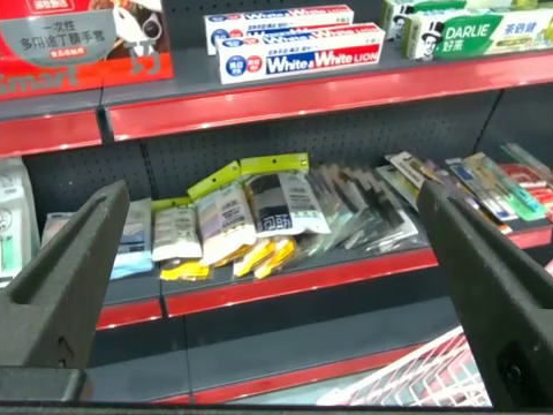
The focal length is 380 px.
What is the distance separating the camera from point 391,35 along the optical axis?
0.579 meters

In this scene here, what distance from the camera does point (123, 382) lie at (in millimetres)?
992

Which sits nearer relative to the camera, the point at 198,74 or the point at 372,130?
the point at 198,74

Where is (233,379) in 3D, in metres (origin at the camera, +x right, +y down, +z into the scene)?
(-0.120, 0.464, 1.014)

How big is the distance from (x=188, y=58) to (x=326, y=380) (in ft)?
3.014

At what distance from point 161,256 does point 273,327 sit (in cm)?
50.0

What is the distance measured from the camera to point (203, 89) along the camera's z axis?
1.503ft

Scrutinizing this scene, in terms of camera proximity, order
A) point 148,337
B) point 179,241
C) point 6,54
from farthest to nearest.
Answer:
point 148,337, point 179,241, point 6,54

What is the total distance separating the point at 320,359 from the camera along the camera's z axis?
1055mm

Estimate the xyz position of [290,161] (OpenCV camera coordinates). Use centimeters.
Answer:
(2.8, -10.2, 87.8)

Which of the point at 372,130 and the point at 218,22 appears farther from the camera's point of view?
the point at 372,130

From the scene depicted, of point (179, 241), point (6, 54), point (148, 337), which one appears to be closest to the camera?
point (6, 54)

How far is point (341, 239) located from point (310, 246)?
77 mm

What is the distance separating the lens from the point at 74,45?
427mm

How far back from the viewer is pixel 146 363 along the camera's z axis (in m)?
1.036

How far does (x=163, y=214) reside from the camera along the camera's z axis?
845mm

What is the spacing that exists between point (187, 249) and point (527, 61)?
25.03 inches

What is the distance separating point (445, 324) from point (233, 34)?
101.1cm

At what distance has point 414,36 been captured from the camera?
51.4cm

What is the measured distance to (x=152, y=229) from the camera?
32.23 inches

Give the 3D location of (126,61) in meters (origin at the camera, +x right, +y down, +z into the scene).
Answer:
(-0.188, -0.181, 0.457)

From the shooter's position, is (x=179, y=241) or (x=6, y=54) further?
(x=179, y=241)

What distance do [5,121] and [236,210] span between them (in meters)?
0.463
